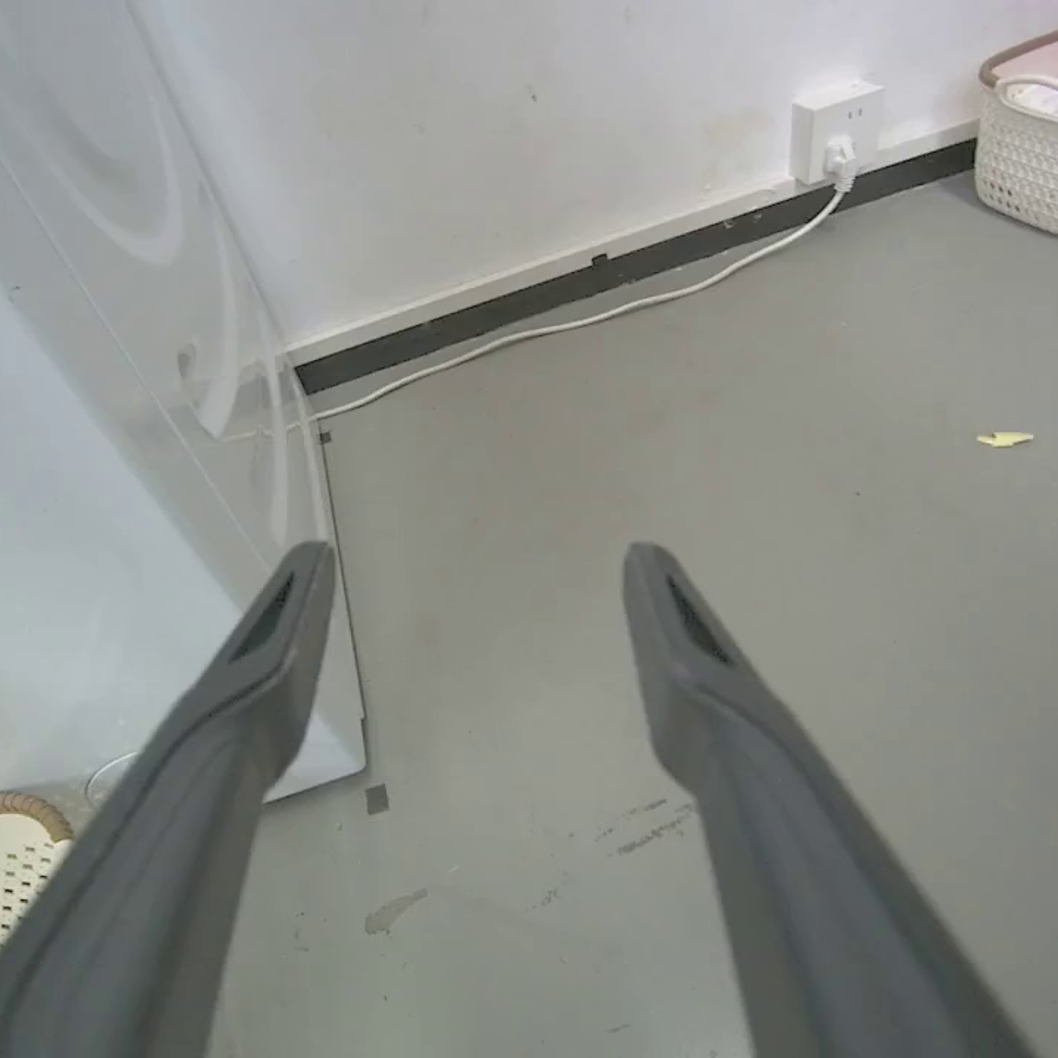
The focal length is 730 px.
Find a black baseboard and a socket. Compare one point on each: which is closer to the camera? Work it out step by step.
Black baseboard: at (766, 222), depth ≈ 92.9 cm
Socket: at (838, 112), depth ≈ 84.3 cm
Comparison: 84.3 < 92.9
Closer to the camera: socket
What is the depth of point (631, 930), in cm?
48.2
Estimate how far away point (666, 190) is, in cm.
89.3
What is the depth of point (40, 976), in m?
0.059
